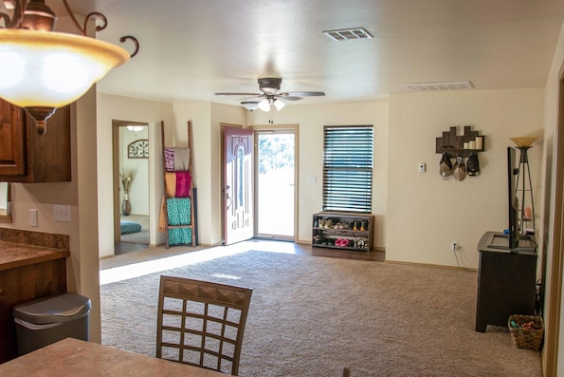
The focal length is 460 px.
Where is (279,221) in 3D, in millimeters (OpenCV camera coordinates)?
(-53, 614, 8480)

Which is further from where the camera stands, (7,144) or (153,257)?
(153,257)

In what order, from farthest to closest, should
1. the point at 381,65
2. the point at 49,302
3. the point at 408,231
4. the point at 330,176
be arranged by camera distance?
1. the point at 330,176
2. the point at 408,231
3. the point at 381,65
4. the point at 49,302

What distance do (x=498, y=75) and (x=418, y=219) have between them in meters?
2.25

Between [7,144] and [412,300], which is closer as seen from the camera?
[7,144]

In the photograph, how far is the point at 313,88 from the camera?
5.99 metres

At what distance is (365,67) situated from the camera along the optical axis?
459 centimetres

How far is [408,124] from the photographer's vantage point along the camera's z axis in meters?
6.45

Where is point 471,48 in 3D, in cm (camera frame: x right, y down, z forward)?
(156, -114, 380)

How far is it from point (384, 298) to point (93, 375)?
3842 mm

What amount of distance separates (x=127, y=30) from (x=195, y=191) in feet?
14.8

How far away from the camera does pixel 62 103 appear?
1.29 meters

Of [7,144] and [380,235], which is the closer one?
[7,144]

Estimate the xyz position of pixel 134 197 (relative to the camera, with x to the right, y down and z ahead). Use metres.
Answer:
(-3.37, 0.20, 10.42)

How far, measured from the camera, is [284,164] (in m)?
8.35

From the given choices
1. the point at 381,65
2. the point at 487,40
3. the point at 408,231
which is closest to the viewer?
the point at 487,40

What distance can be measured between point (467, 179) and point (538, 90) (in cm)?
137

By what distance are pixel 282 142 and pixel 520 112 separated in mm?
3881

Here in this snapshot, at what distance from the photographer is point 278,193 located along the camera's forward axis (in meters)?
8.44

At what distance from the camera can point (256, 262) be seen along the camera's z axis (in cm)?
644

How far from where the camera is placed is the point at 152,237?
756cm

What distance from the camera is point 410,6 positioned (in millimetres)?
2740

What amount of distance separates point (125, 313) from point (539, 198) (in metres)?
4.74
